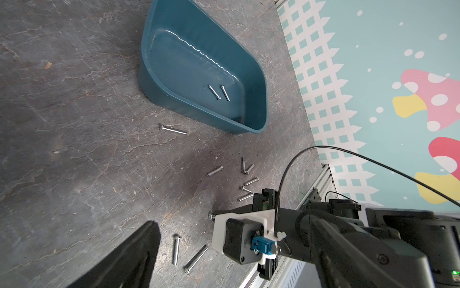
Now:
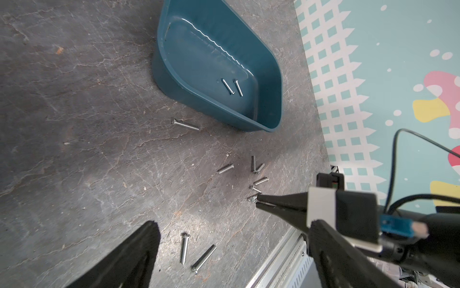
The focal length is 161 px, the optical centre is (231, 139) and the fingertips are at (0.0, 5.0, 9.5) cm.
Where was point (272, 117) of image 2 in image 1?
[259, 120]
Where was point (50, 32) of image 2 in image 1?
[39, 49]
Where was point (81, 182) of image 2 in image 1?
[71, 189]
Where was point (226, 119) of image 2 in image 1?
[213, 123]
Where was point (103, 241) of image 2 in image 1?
[94, 245]
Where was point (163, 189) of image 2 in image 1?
[153, 192]
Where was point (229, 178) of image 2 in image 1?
[219, 180]
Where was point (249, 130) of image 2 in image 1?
[237, 133]
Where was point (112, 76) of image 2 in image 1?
[100, 87]
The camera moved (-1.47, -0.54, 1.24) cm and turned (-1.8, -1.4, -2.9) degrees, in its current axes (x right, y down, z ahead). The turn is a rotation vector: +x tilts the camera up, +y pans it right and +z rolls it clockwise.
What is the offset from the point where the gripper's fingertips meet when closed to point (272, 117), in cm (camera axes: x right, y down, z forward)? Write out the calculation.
In image 1: (259, 120)
Lens distortion: small
With the camera's turn undone = (259, 120) rotated by (1.8, 1.4, 2.9) degrees = (264, 116)
Disparity in x = 264 - 272 = -8 px, too small to triangulate
Estimated depth: about 32.4 cm
Right of the camera: about 8.3 cm
Down from the camera: about -4.1 cm
From the fingertips = (right, down, depth) - fingertips = (8.3, -4.1, 32.4) - (0.0, 5.0, 9.5) = (8.3, -9.1, 22.9) cm
Between the fingers? no
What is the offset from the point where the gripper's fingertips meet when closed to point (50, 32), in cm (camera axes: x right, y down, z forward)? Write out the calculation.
In image 1: (39, 49)
Lens distortion: small
With the camera's turn undone = (39, 49) rotated by (1.8, 1.4, 2.9) degrees = (50, 35)
Disparity in y = 35 - 32 = 3 px, too small to triangulate
Estimated depth: about 15.9 cm
Right of the camera: about -18.1 cm
Down from the camera: about -9.9 cm
From the fingertips = (right, down, depth) - fingertips = (-18.1, -9.9, 15.9) - (0.0, 5.0, 9.5) = (-18.1, -14.9, 6.4) cm
Between the fingers? no
